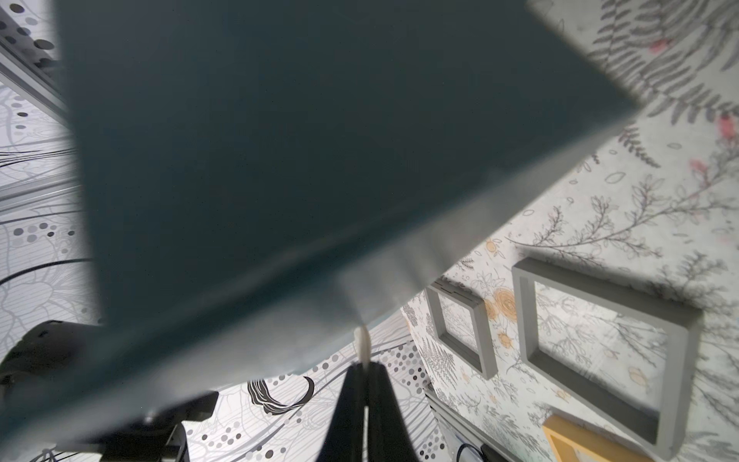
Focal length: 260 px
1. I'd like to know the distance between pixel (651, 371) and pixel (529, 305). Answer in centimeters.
I'd say 8.5 cm.
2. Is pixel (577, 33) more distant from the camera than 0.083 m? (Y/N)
Y
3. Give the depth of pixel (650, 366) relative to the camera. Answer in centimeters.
Estimated at 18.6 cm.
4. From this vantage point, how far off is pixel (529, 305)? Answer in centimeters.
I'd estimate 25.4 cm.
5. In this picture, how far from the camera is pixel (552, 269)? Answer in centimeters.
That's 22.1 cm.
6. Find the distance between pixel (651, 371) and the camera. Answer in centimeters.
Pixel (651, 371) sits about 18.7 cm away.
